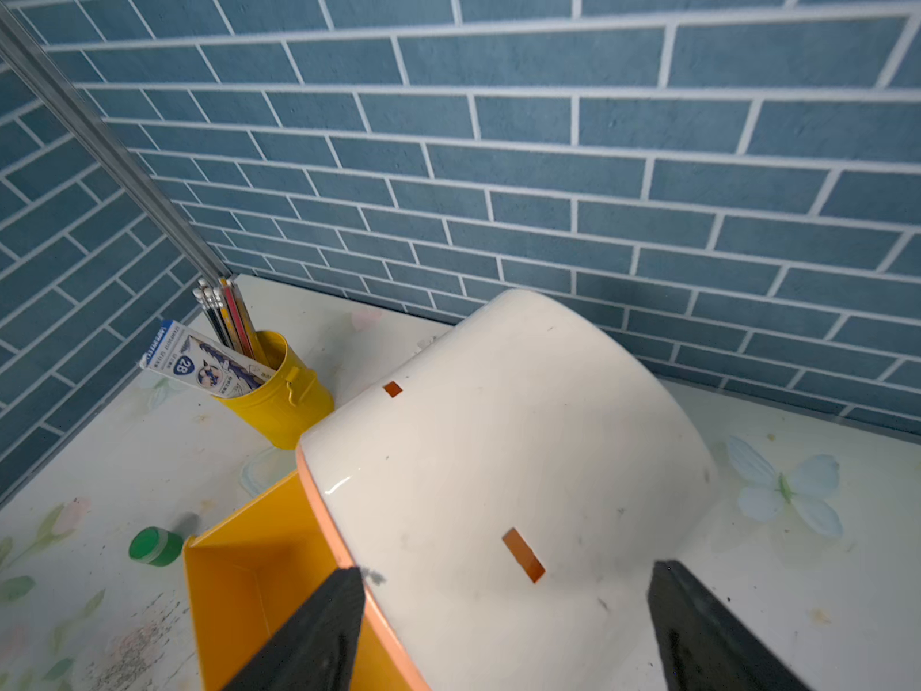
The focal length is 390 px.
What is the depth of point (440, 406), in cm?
20.7
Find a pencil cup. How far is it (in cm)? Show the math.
Pixel: (289, 404)
Edges: (250, 425), (302, 362)
Size in the image = sqrt((302 - 250)^2 + (425 - 362)^2) = 82 px
True size: about 9.0 cm
Distance from the camera = focal length * true size / size in the image = 390 * 9.0 / 82 = 42.8 cm
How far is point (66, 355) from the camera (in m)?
0.598
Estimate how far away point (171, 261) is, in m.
0.699
